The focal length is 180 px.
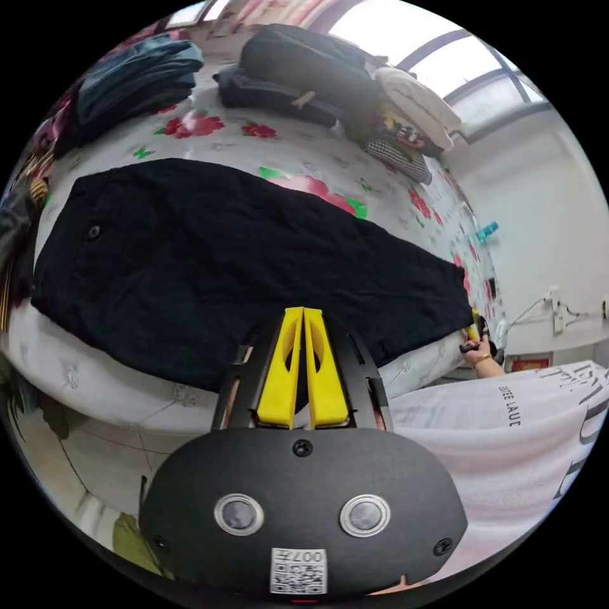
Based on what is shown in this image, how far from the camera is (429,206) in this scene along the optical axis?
1.828 feet

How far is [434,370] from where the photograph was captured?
389 mm

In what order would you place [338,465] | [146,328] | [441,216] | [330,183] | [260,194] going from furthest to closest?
1. [441,216]
2. [330,183]
3. [260,194]
4. [146,328]
5. [338,465]

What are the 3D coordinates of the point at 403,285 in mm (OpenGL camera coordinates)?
(198, 50, -330)

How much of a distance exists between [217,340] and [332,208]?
0.905 ft

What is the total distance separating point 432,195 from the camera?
0.626 metres

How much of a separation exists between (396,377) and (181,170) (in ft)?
1.652

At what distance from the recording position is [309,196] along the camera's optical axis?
0.263 meters

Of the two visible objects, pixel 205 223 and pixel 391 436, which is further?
pixel 205 223

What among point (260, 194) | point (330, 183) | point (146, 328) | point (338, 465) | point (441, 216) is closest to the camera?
point (338, 465)

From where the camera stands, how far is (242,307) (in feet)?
0.694

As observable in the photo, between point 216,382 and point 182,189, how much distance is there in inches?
9.92

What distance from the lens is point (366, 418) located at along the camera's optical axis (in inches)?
2.36

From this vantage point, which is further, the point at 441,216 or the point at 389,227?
the point at 441,216

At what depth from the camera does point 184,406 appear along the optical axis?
0.165 m

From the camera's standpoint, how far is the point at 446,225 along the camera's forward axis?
0.616 meters

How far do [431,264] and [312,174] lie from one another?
0.366 metres

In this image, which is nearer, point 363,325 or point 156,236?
point 156,236

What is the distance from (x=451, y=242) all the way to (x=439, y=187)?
488 millimetres

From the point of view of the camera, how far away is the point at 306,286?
24.8 centimetres

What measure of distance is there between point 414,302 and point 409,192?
1.488 feet

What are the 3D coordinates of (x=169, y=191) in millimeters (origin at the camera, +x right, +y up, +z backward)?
(-182, 157, -163)

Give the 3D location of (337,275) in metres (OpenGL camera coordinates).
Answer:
(0.048, 0.053, -0.272)
